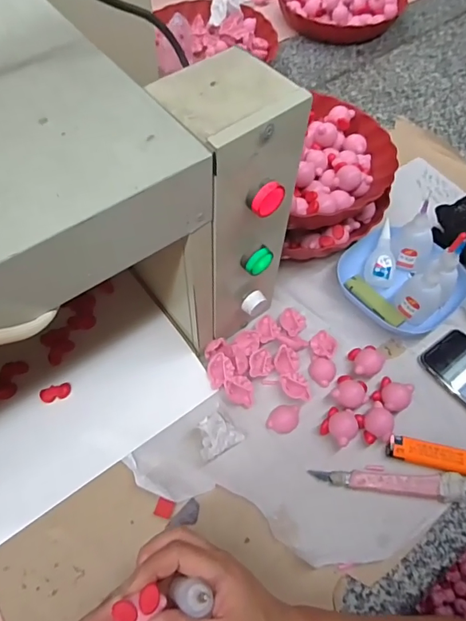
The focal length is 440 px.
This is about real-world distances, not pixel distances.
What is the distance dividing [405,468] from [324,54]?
745 mm

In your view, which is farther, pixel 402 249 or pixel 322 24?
pixel 322 24

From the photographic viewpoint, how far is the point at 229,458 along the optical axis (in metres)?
0.450

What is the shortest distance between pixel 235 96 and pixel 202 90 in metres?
0.024

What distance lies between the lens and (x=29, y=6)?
0.349 m

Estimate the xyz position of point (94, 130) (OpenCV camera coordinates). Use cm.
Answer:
(-9.0, -11.6, 28.0)

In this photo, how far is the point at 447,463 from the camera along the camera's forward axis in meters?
0.445

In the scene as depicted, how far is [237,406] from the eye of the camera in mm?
479

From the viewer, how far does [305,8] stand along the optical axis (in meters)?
0.835

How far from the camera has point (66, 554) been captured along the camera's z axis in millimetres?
401

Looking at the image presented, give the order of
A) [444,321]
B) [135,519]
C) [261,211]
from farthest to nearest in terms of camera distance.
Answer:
1. [444,321]
2. [135,519]
3. [261,211]

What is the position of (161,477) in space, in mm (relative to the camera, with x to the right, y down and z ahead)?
(-70, 162, 426)

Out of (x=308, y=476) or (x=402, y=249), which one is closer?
(x=308, y=476)

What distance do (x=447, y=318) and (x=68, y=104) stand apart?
470 millimetres

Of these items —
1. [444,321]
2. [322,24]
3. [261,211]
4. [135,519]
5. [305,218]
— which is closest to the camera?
[261,211]

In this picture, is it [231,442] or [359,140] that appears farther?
[359,140]

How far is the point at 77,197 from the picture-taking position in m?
0.252

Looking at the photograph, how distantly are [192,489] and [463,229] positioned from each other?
0.432 meters

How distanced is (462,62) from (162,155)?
799 mm

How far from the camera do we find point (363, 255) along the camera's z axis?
0.563 meters

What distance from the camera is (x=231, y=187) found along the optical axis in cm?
31.4

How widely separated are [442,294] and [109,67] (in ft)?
1.343

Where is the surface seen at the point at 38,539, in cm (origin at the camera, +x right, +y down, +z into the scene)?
(-18.3, 21.5, 40.6)
